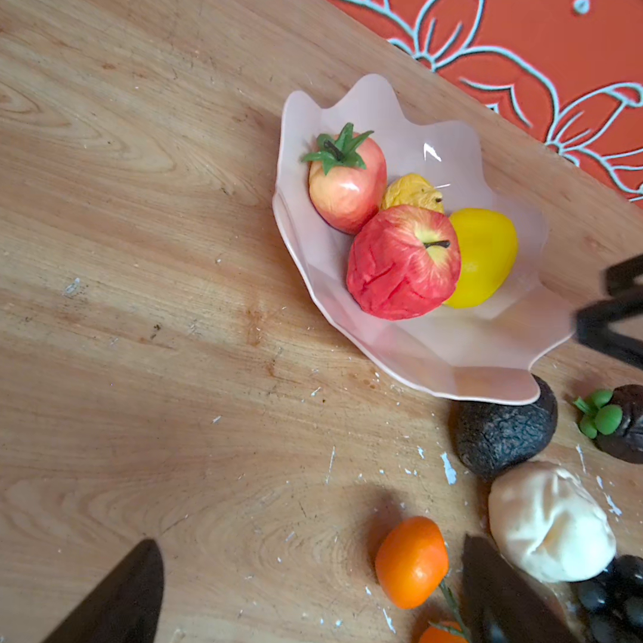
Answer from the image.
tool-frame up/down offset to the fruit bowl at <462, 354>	down 60 mm
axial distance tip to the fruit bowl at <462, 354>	195 mm
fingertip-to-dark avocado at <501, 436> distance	210 mm
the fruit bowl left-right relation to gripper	right
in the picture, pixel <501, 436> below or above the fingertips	above
